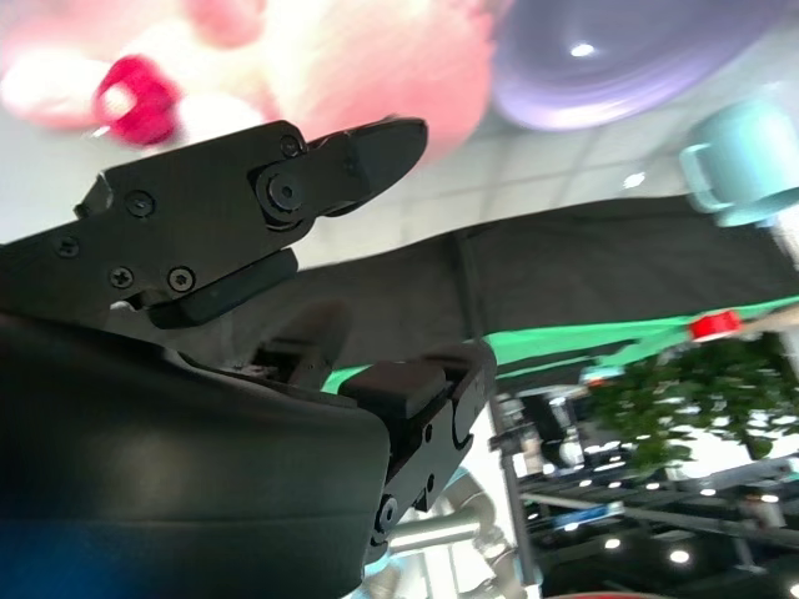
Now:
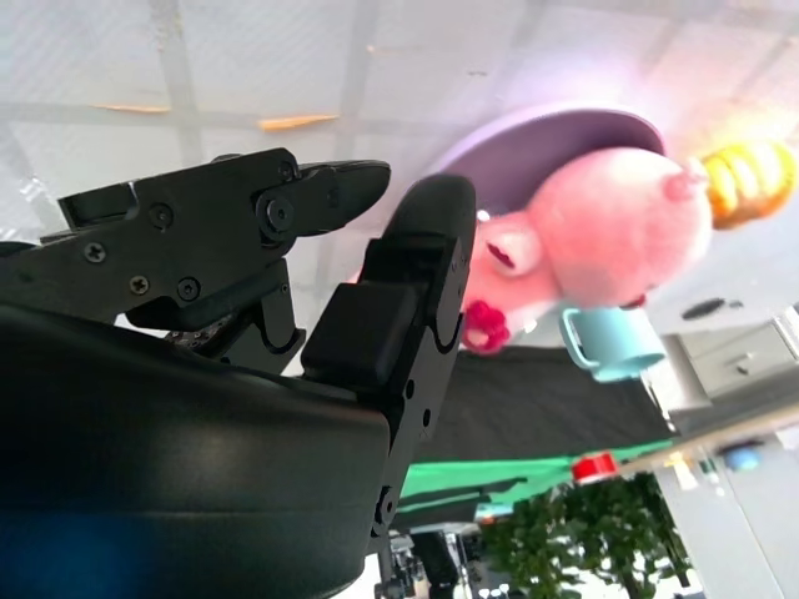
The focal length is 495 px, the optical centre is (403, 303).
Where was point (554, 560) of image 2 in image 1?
[663, 419]
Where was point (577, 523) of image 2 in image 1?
[691, 384]
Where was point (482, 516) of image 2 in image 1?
[590, 378]
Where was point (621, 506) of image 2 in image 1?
[737, 366]
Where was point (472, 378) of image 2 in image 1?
[575, 241]
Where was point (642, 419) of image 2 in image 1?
[771, 273]
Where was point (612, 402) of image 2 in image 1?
[736, 255]
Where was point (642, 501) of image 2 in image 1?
[762, 361]
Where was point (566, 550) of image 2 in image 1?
[679, 410]
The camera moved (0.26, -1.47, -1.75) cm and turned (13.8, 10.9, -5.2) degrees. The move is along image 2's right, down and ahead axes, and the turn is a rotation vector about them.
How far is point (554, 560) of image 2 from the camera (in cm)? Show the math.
Same point in image 1: (663, 419)
Lens distortion: small
Corrected for the turn = (663, 419) rotated by (-13.8, -10.9, 5.2) degrees = (553, 560)
Disparity in x = 553 - 554 = -1 px, too small to triangulate
Depth by eye ≈ 386.9 cm
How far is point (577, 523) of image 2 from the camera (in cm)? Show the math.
Same point in image 1: (691, 384)
Lens distortion: small
Corrected for the turn = (691, 384) rotated by (-13.8, -10.9, 5.2) degrees = (579, 523)
Disparity in x = 579 - 577 = 2 px, too small to triangulate
Depth by eye ≈ 388.8 cm
